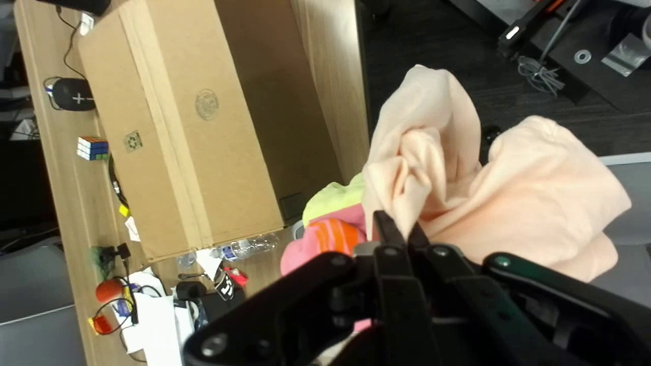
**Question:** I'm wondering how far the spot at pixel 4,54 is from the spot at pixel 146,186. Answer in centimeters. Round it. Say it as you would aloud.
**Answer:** one hundred sixty-eight centimetres

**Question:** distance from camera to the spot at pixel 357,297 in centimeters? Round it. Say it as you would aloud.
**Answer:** twelve centimetres

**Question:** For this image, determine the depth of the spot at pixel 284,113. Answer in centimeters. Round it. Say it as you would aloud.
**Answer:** sixty-seven centimetres

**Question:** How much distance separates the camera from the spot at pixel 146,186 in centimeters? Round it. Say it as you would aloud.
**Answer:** seventy-two centimetres

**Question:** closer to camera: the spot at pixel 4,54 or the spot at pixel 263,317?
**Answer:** the spot at pixel 263,317

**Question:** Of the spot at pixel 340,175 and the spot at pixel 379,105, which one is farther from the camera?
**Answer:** the spot at pixel 379,105

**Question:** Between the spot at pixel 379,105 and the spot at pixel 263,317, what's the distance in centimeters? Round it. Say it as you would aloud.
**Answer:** one hundred forty-eight centimetres

